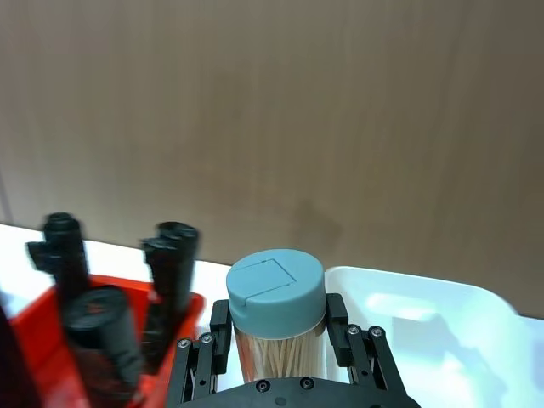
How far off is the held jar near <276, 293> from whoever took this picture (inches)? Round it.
5 in
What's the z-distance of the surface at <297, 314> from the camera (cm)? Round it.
14 cm
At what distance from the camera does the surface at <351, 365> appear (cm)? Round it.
13 cm
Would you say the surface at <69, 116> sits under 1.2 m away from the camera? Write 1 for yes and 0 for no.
1
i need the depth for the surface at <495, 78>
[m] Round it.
0.38 m
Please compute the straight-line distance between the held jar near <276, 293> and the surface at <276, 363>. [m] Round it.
0.03 m
